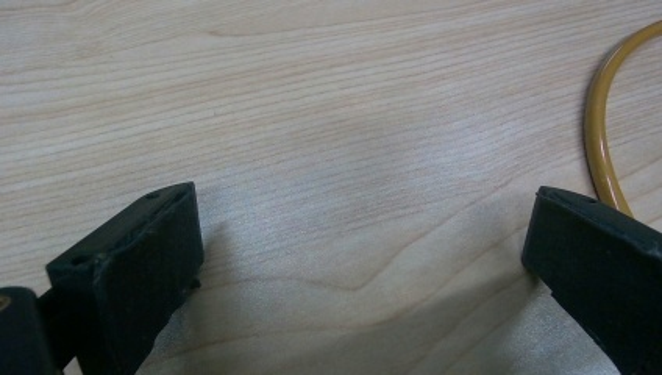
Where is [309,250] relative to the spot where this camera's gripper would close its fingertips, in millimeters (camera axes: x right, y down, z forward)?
(-17, 16, 11)

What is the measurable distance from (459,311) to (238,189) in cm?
9.3

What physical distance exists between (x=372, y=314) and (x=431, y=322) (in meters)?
0.02

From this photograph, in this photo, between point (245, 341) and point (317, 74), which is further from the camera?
point (317, 74)

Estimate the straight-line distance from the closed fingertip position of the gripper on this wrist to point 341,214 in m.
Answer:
0.02

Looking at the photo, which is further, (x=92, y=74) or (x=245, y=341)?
(x=92, y=74)

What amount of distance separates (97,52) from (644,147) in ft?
0.81

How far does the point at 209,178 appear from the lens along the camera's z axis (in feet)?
0.43

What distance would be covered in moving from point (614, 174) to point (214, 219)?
0.16 m

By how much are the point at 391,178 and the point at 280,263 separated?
0.177ft

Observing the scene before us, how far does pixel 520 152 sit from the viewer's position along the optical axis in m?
0.14

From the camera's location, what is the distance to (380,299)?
0.393 ft

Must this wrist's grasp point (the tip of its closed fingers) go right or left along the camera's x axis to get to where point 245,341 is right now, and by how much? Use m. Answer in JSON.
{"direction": "left", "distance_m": 0.038}

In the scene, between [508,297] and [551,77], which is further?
[551,77]

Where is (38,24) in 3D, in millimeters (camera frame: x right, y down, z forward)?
(-136, -76, 156)

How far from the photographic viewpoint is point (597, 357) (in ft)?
0.39

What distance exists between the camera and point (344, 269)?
123 mm

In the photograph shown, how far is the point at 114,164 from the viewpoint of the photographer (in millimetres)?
131

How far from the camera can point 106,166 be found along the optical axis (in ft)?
0.43

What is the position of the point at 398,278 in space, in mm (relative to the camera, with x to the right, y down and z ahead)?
(24, 33, 122)

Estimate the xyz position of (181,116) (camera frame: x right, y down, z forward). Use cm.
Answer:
(-6.2, -3.0, 14.1)

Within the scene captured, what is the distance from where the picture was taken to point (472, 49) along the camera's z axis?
161mm

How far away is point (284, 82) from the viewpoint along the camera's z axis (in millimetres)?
150

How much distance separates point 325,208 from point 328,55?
0.07 m

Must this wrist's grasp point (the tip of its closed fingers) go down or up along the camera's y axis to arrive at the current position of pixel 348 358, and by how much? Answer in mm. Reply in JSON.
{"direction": "down", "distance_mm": 50}
